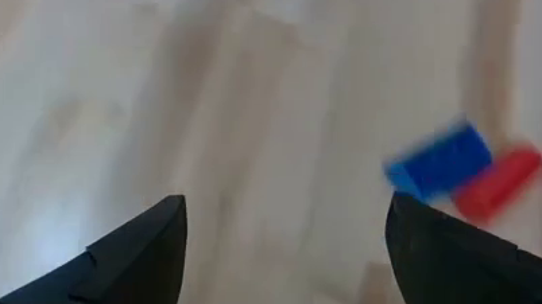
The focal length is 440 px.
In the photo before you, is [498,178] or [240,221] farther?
[498,178]

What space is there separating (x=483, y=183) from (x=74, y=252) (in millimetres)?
256

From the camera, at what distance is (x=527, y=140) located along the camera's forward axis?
340 mm

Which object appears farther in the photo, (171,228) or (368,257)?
(368,257)

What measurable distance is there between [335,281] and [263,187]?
0.07 metres

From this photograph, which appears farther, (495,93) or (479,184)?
(495,93)

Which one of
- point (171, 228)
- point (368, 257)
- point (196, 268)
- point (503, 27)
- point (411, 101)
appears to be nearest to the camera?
point (171, 228)

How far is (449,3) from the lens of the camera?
0.36m

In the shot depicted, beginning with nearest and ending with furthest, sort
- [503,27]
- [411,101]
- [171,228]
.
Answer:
1. [171,228]
2. [411,101]
3. [503,27]

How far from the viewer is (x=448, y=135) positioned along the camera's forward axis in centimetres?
29.8

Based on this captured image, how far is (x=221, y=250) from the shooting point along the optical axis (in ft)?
0.86

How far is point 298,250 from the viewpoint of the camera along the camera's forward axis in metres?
0.27

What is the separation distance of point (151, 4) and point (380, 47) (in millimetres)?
170

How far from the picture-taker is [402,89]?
12.80 inches

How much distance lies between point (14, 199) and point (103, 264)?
0.21 meters

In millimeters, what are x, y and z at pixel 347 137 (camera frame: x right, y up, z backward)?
(52, 10, -303)

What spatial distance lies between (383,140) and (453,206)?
6.5 cm

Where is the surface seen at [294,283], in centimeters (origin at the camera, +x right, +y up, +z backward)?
(1.4, -8.0, -26.8)

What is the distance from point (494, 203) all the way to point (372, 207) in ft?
0.25

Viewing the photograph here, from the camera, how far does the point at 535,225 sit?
1.057 feet

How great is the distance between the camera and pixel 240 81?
0.966ft

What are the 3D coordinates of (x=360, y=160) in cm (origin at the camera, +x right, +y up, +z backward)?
(6.0, -0.6, -30.1)

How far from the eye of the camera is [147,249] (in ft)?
0.25
